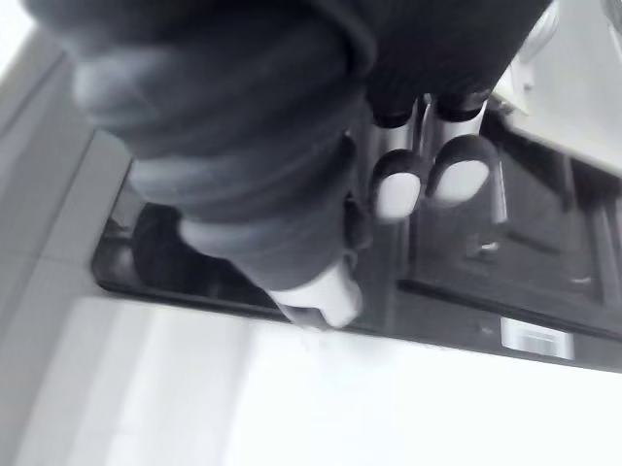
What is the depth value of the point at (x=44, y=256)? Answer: Around 0.13 m.
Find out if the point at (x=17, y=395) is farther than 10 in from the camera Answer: No.
